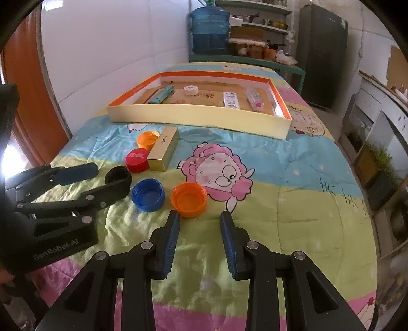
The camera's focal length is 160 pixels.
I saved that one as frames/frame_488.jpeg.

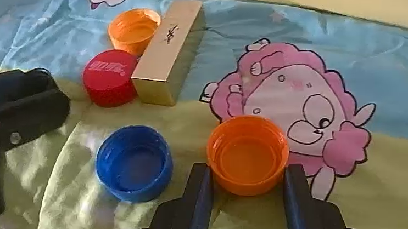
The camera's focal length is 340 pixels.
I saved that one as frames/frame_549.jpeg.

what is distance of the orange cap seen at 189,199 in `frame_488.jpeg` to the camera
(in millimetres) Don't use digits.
One hundred thirty-seven millimetres

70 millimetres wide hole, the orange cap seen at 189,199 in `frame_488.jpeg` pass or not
Yes

